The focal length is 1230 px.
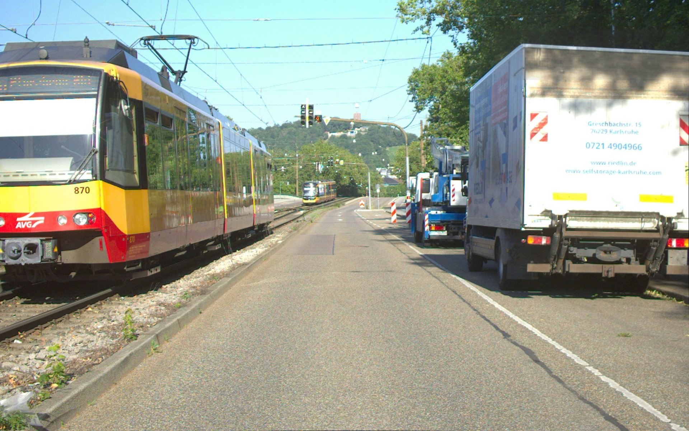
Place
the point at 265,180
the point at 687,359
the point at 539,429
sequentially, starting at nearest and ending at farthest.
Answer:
the point at 539,429 → the point at 687,359 → the point at 265,180

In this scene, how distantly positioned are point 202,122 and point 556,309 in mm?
10703

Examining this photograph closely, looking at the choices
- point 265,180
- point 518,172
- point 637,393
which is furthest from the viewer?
point 265,180

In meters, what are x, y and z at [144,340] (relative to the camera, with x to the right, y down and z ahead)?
(-1.91, 1.24, 11.83)

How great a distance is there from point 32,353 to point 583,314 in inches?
299

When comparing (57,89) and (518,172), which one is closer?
(57,89)

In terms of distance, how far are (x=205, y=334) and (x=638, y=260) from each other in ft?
24.9

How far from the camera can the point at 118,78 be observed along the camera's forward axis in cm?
1751

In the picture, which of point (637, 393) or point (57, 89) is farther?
point (57, 89)

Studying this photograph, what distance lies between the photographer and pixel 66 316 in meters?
14.9

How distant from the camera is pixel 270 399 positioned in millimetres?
9115

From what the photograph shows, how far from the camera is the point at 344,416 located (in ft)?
27.9

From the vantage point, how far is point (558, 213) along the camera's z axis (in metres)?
17.4

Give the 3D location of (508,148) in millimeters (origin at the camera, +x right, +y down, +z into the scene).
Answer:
(2748, -1031, 20309)

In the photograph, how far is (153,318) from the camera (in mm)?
14419

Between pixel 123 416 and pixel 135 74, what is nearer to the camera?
pixel 123 416

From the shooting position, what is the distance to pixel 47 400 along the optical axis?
8.39m

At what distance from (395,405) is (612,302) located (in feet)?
31.8

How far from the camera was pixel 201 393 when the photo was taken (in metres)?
9.51

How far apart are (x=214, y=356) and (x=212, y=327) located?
9.01 feet

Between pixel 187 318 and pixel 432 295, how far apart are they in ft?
19.1

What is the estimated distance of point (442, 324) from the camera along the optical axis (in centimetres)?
1471

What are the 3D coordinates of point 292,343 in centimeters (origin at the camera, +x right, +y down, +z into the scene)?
(-52, 136, 1274)
